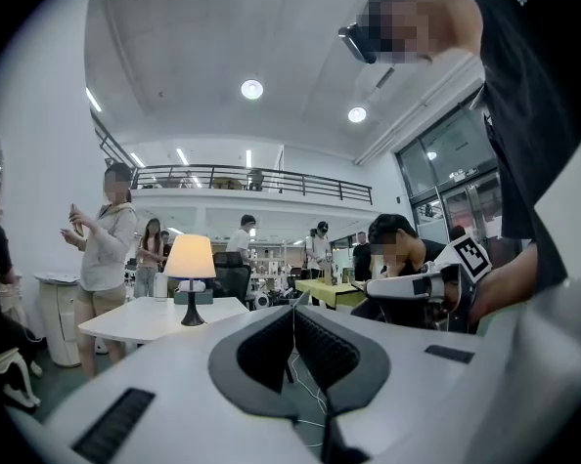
Operator: Which one is more in the foreground, pixel (232, 138) or pixel (195, 206)?
a: pixel (195, 206)
b: pixel (232, 138)
Robot: a: pixel (195, 206)
Operator: Check whether the lamp at pixel (190, 267) lies at a greater depth than pixel (170, 159).
a: No
b: Yes
Robot: a: No
Operator: Quick one: pixel (372, 202) nearer the lens than pixel (396, 139)?
a: Yes
b: No
Robot: b: No
Operator: whether pixel (307, 144) is farther from the viewer than pixel (254, 109)
a: Yes
b: No
Robot: a: Yes
